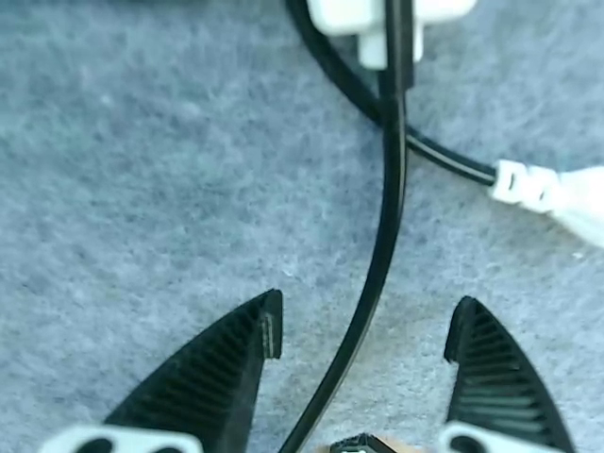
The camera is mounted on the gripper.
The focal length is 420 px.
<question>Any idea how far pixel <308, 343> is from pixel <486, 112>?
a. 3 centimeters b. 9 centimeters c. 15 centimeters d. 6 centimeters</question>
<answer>b</answer>
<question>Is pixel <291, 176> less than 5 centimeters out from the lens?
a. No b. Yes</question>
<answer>a</answer>
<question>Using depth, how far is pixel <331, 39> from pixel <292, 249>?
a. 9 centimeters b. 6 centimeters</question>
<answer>b</answer>
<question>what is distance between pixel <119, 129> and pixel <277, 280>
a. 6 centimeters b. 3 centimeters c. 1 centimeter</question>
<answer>a</answer>
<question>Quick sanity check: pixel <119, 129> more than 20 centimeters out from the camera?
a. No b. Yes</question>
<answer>a</answer>
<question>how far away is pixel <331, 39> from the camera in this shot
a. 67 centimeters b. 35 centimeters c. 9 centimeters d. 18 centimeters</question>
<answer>c</answer>
